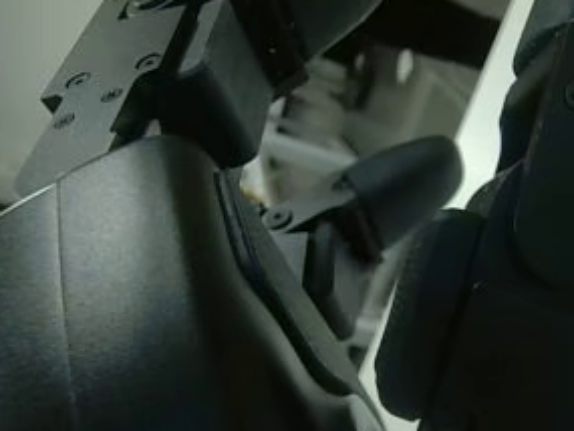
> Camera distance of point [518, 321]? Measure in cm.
Somewhere near 6.6 cm.
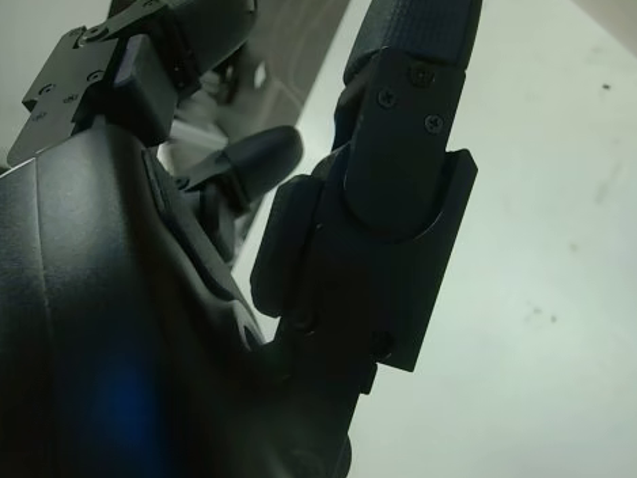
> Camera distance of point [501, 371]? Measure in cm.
Somewhere near 23.7 cm.
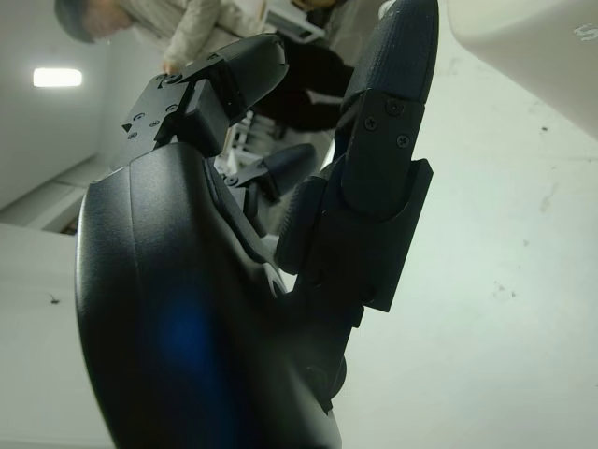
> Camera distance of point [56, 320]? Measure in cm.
Somewhere near 155.9 cm.
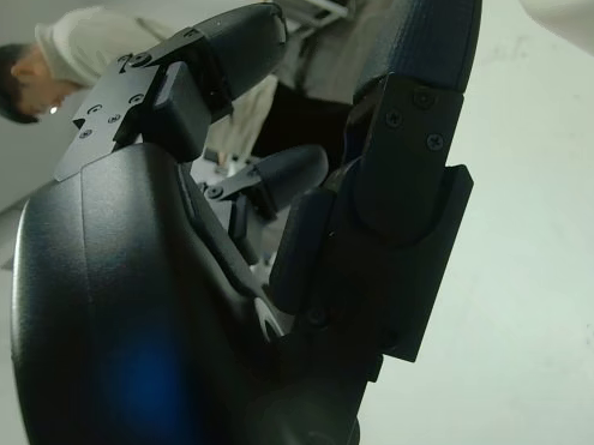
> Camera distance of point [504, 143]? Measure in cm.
Somewhere near 30.4 cm.
